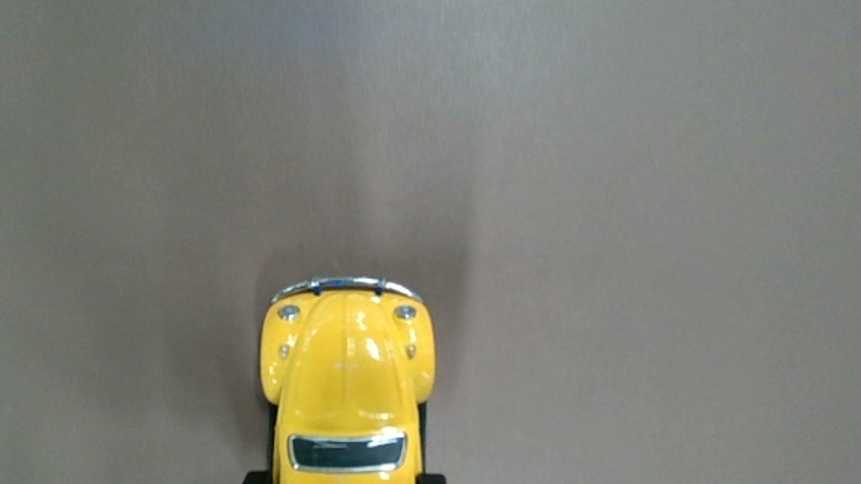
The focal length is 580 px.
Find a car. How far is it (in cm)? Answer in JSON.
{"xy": [343, 444], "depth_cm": 13.9}
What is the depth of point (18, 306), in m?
0.155
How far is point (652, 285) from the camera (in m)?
0.169
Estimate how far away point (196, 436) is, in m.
0.164
